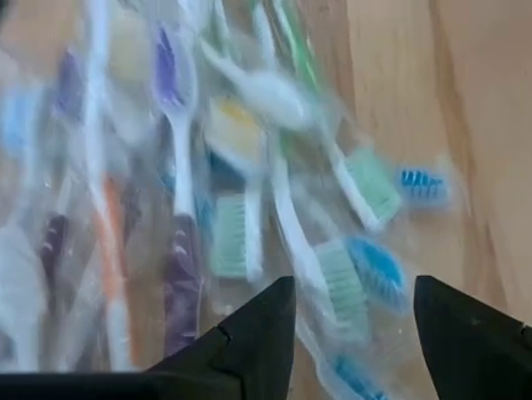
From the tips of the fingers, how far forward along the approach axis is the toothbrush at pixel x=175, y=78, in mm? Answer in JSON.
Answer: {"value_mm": 50}
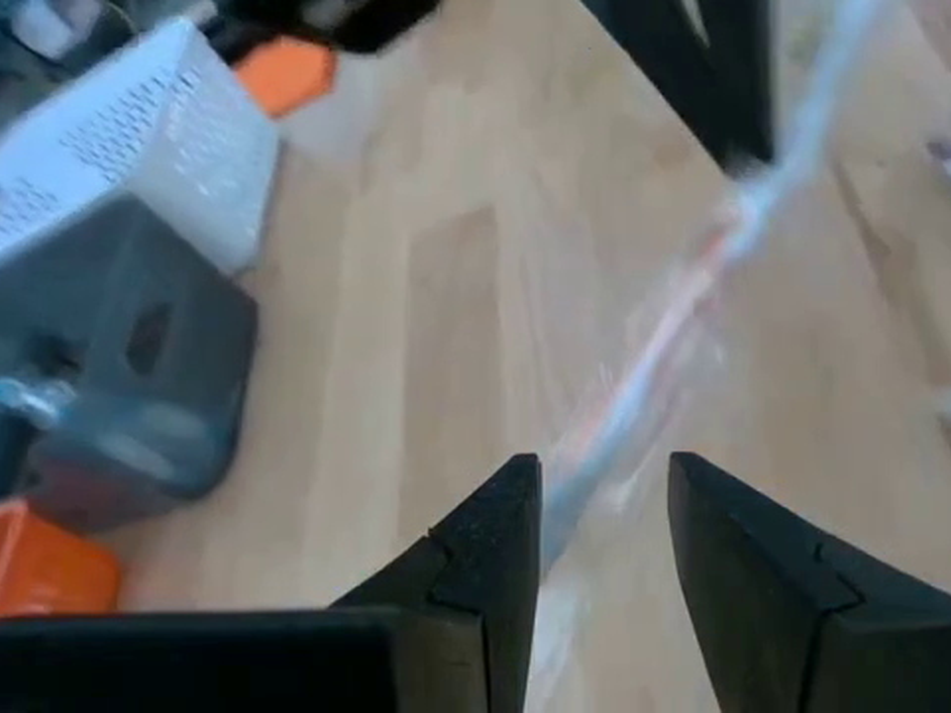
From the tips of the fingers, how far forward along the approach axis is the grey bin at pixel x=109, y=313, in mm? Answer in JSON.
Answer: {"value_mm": 159}
